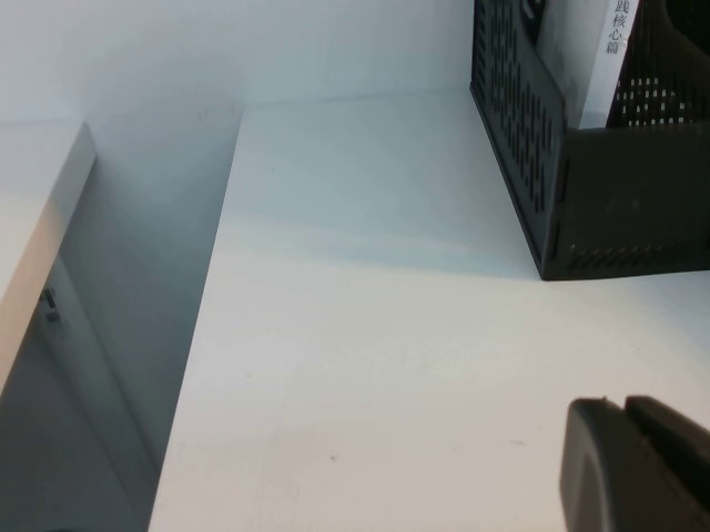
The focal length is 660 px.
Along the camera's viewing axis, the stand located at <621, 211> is 36.3 cm out.
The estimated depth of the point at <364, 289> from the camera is 39.8 cm.
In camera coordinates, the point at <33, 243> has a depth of 47.2 cm.
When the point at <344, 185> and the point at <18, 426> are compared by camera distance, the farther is the point at <18, 426>.
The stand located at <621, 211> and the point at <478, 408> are 13.6 cm apart.
